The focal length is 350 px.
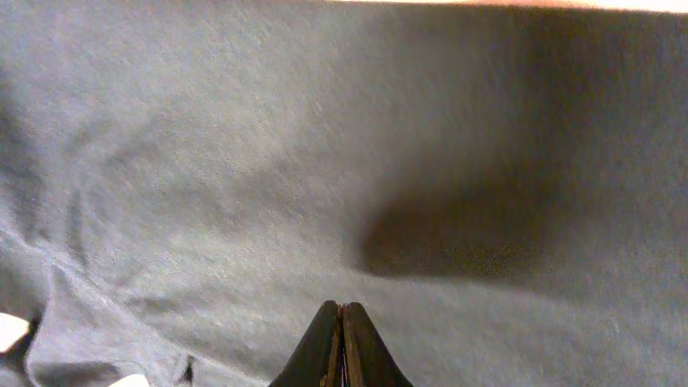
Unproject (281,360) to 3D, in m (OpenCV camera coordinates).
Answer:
(-0.026, 0.073, 0.150)

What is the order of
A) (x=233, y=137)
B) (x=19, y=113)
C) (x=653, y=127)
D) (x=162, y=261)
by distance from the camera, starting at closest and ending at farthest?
(x=653, y=127), (x=233, y=137), (x=162, y=261), (x=19, y=113)

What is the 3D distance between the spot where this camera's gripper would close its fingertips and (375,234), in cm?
3.1

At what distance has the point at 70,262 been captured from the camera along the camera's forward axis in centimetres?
17.1

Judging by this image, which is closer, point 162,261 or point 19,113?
point 162,261

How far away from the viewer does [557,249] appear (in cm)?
9.2

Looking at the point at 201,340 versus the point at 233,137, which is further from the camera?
the point at 201,340

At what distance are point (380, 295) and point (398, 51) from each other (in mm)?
79

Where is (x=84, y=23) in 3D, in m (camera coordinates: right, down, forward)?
(-0.101, -0.067, 0.136)

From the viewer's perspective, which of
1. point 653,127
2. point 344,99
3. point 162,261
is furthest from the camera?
point 162,261

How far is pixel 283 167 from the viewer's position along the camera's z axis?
0.395 feet

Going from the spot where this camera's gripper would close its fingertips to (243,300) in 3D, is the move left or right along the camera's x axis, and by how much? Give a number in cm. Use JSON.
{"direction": "left", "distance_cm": 4.1}

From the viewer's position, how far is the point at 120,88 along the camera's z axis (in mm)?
140

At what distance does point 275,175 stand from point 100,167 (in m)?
0.10

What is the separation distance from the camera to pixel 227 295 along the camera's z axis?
15.0 cm

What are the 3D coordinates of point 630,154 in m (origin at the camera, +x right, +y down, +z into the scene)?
(0.066, -0.009, 0.079)

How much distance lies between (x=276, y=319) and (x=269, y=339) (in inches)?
0.40

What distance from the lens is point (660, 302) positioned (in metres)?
0.09

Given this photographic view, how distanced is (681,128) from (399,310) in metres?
0.09

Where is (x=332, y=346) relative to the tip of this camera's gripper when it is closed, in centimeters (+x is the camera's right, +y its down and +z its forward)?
(-0.1, -0.4, -2.6)

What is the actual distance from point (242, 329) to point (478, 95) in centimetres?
13.1

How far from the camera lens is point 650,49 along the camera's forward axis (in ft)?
0.23

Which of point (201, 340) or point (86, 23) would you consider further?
point (201, 340)

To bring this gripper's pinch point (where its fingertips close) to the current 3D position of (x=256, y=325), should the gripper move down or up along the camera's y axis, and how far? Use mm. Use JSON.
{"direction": "down", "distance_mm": 23}

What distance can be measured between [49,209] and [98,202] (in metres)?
0.03

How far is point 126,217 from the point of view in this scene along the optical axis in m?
0.16

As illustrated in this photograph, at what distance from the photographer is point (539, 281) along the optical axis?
0.10 meters
